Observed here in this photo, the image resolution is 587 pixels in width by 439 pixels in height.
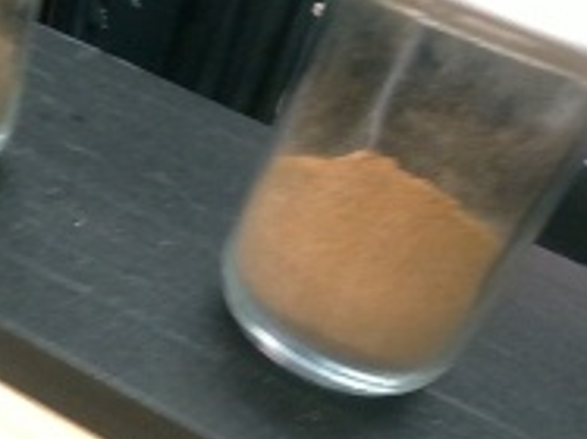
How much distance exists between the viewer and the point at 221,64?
2560 mm

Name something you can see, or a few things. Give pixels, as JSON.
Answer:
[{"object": "shelf", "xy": [120, 274]}]

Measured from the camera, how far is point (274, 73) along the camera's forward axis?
254.1 cm

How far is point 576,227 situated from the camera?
0.908 m

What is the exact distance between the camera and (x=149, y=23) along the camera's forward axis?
7.421 ft

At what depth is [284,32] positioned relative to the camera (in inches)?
98.00
